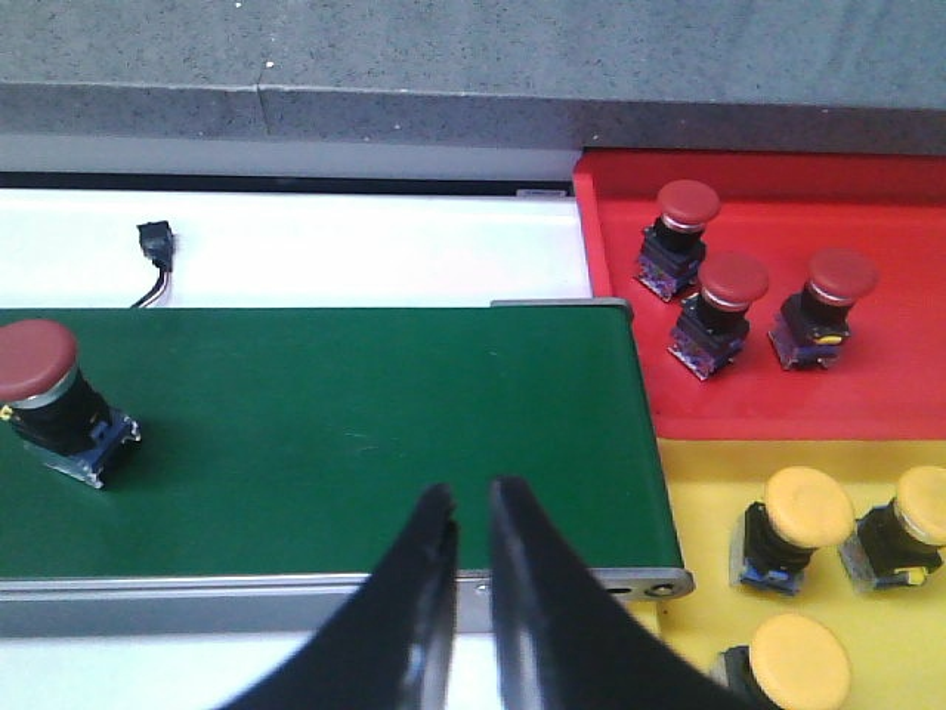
- Left/right offset of the red-capped button at x=37, y=348 with respect to the end effector?
[A] right by 169 millimeters
[B] left by 169 millimeters
- B
- Left/right offset of the yellow button at x=800, y=664 with respect to the end effector?
[A] left by 121 millimeters
[B] right by 121 millimeters
- B
- Left/right offset of the red button at x=733, y=280 with respect to the end effector?
[A] right by 141 millimeters
[B] left by 141 millimeters
- A
- How far do you have to raise or lower the gripper, in its own frame, to point straight at the yellow button at x=800, y=664?
[A] up by 142 millimeters
[B] down by 142 millimeters
- B
- Project the fingertip-to-red-capped button at x=37, y=348 vector onto the approach axis: how long is it?
[A] 163 millimeters
[B] 51 millimeters
[C] 91 millimeters
[D] 29 millimeters
- A
